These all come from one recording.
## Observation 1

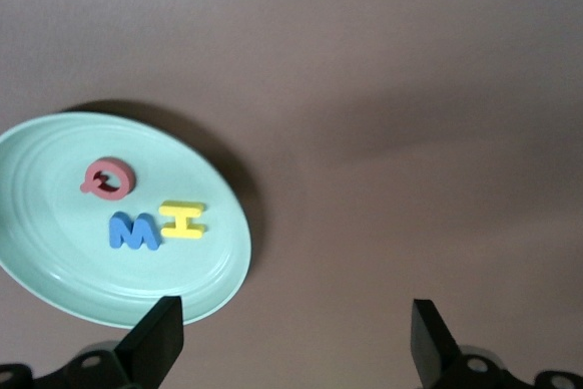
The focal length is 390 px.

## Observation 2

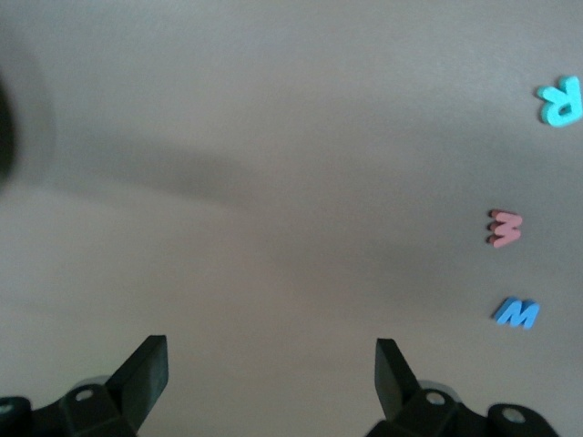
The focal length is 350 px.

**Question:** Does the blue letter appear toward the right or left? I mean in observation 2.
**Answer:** right

